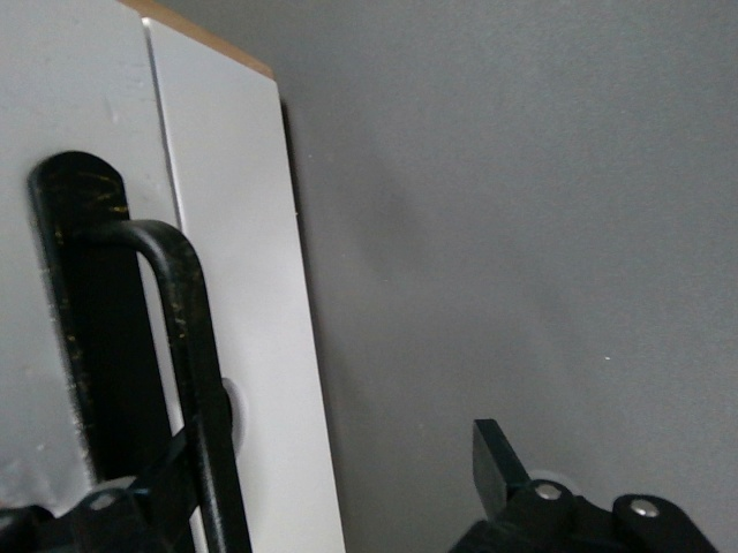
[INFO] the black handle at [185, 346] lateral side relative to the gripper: left
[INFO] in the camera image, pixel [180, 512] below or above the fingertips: below
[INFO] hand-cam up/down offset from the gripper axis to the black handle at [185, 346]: 4.9 cm up
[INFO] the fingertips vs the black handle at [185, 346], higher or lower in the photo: lower
